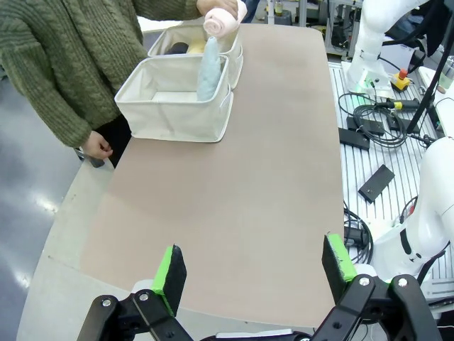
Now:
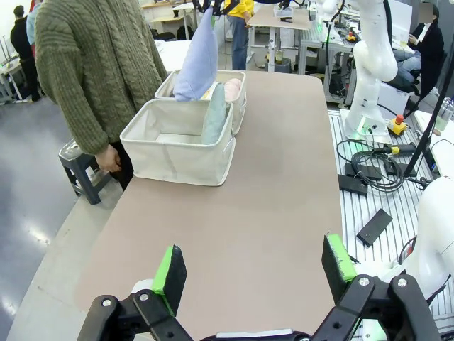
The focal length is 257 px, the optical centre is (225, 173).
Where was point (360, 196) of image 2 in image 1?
[361, 151]
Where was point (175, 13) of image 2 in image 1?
out of view
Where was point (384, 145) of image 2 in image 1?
[387, 99]
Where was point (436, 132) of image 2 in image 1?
[440, 90]
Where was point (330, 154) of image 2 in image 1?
[331, 110]
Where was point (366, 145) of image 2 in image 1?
[368, 99]
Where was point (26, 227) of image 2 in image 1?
[33, 198]
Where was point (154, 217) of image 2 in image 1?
[154, 177]
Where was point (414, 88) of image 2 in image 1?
[419, 43]
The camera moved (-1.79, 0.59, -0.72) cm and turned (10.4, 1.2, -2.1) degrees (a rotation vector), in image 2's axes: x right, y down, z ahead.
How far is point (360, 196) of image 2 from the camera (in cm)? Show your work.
Same point in image 1: (361, 151)
Lens distortion: too large to triangulate
Depth by eye ≈ 82.3 cm
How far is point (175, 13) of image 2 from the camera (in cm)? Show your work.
Same point in image 1: out of view, so can't triangulate
Depth by eye ≈ 364.6 cm
